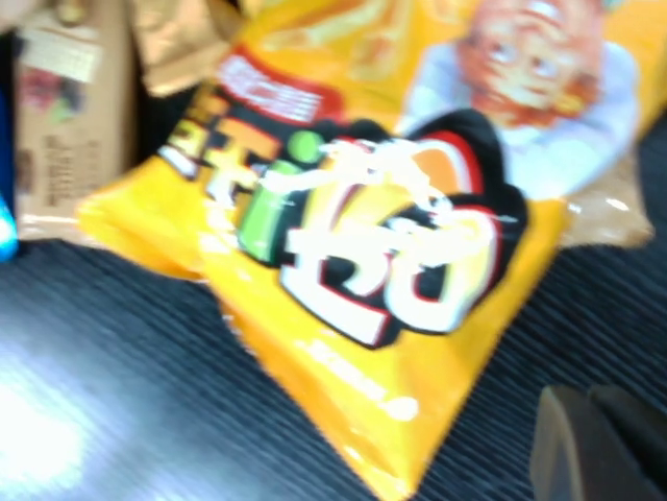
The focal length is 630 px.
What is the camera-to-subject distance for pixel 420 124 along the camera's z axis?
17.8 cm

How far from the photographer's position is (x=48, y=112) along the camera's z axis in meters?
0.280

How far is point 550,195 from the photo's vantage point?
0.580 feet

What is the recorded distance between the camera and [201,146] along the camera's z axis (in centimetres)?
20.9

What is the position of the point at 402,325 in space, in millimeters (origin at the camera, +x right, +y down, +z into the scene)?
(23, 19, 198)

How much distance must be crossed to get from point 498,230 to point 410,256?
2.6 cm

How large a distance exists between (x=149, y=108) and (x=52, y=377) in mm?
131

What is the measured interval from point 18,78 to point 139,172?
101 mm

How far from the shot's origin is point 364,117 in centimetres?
18.4

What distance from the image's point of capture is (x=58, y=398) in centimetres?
29.3

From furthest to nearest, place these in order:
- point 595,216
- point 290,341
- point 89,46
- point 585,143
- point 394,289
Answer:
point 89,46, point 595,216, point 290,341, point 394,289, point 585,143

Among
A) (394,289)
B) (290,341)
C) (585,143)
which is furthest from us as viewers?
(290,341)

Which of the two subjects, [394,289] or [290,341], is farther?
[290,341]

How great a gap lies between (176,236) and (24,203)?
0.102 m

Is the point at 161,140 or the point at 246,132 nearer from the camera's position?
the point at 246,132

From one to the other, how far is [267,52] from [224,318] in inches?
4.79

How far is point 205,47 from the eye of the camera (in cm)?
27.2

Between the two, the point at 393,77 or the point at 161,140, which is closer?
the point at 393,77

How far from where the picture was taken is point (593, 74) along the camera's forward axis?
171 millimetres

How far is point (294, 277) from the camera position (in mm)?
205

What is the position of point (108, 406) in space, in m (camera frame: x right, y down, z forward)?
(-0.101, 0.064, 0.289)

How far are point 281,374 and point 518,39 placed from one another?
0.452 feet

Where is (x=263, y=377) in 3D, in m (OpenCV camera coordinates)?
(-0.030, 0.049, 0.278)
